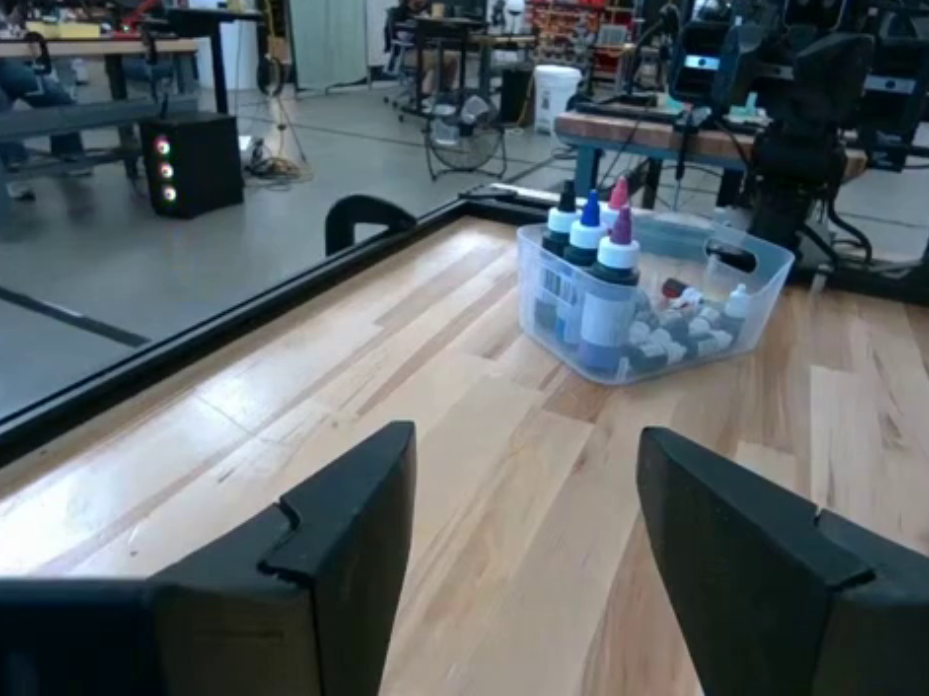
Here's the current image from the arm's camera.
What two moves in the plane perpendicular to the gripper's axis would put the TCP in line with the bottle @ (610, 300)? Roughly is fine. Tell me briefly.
Move the gripper 8 cm right and 7 cm down.
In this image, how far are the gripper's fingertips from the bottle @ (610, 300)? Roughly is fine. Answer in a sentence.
The Euclidean distance from the gripper fingertips to the bottle @ (610, 300) is 35 cm.
